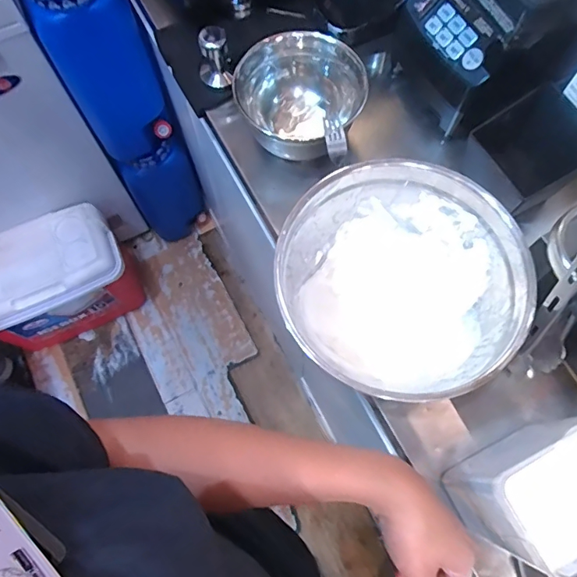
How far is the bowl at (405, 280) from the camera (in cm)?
52.6
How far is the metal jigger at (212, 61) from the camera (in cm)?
68.2
